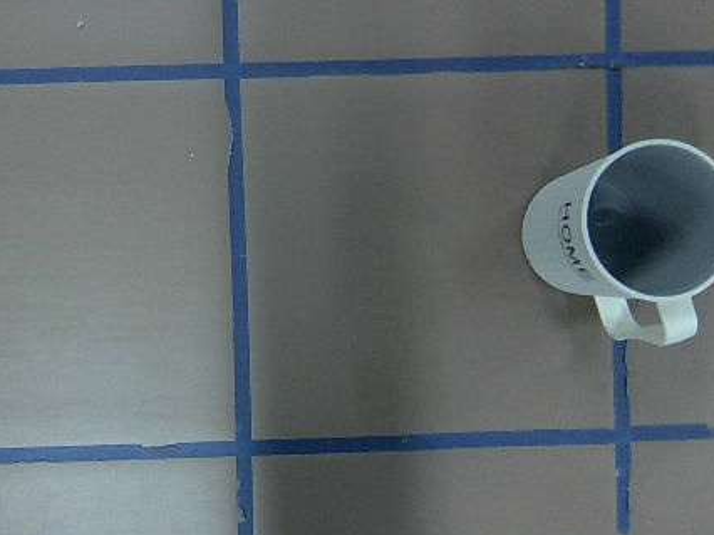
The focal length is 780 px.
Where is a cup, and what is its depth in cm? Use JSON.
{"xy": [642, 223], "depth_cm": 47.6}
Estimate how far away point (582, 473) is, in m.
0.49
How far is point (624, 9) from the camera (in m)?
0.49
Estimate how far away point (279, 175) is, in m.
0.49
